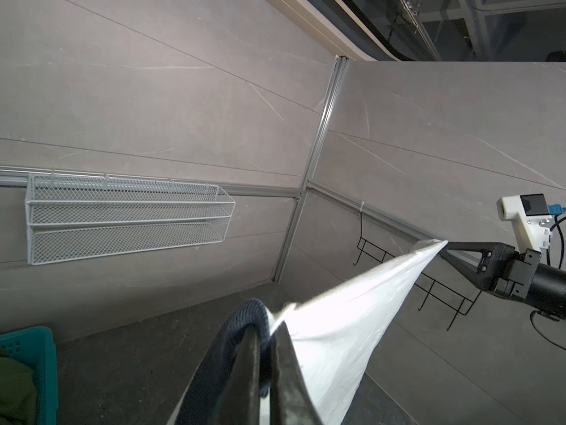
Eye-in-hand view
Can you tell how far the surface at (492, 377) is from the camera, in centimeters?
~64.6 cm
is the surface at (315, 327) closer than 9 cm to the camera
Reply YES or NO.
NO
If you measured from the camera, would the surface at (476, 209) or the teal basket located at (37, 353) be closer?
The teal basket located at (37, 353)
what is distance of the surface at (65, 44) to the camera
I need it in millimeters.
~417 mm
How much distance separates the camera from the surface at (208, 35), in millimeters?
~577 mm
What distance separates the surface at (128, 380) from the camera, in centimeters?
~57.0 cm
